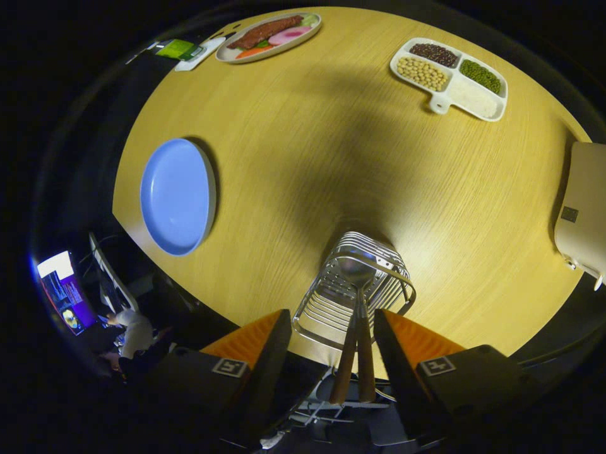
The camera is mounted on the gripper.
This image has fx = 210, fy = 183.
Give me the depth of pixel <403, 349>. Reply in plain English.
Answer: It's about 74 mm away.
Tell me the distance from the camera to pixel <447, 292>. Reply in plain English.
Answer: Maybe 193 mm.
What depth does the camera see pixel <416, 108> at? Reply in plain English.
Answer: Maybe 173 mm.
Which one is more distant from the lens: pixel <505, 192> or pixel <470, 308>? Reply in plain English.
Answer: Pixel <470, 308> lies farther out.
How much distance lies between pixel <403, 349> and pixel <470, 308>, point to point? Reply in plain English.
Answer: It comes to 207 mm.
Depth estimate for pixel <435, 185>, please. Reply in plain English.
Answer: I'd estimate 183 mm.
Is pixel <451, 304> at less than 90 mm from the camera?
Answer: no
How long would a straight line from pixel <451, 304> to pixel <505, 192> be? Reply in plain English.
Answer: Just about 176 mm.
